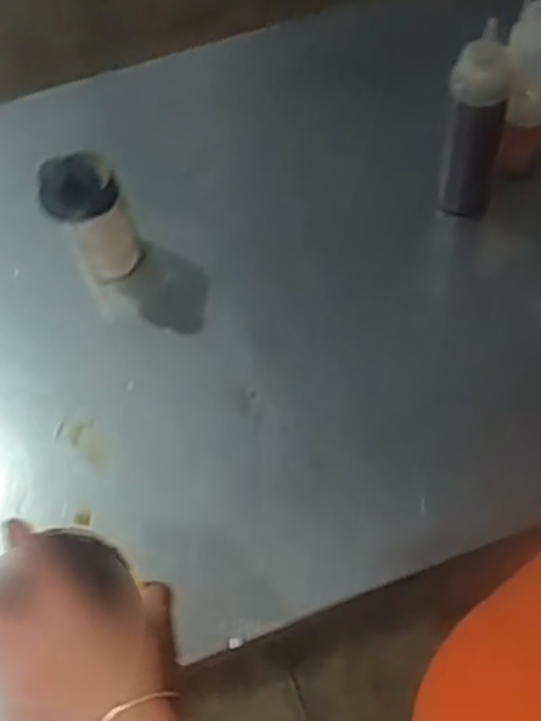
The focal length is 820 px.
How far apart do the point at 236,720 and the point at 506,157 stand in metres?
0.96

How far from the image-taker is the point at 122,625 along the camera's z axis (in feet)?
1.48

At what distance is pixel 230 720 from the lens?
1.28 metres

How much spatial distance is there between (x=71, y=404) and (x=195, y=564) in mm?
186

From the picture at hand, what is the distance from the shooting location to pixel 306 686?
52.13 inches

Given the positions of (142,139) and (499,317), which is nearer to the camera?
(499,317)

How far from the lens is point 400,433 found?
69.4cm

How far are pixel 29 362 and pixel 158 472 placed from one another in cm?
16.0

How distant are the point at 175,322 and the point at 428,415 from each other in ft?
0.79

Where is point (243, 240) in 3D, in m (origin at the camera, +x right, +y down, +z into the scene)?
(-0.025, -0.115, 0.820)

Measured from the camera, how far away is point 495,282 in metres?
0.75

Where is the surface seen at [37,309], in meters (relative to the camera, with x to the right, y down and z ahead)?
(-0.207, -0.043, 0.762)

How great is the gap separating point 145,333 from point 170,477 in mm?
141

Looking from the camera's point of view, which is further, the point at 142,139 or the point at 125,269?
the point at 142,139

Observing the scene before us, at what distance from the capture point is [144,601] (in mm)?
471

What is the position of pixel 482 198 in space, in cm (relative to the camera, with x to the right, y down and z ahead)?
(19.8, -15.0, 78.0)

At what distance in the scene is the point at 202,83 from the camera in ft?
3.04

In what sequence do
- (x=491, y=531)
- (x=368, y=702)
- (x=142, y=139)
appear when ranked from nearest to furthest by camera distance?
(x=491, y=531)
(x=142, y=139)
(x=368, y=702)

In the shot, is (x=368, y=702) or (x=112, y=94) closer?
(x=112, y=94)

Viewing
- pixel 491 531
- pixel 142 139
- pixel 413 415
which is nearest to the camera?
pixel 491 531

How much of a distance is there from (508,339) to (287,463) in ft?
0.74

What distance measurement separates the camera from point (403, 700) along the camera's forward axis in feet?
4.38

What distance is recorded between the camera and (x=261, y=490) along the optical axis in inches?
26.10
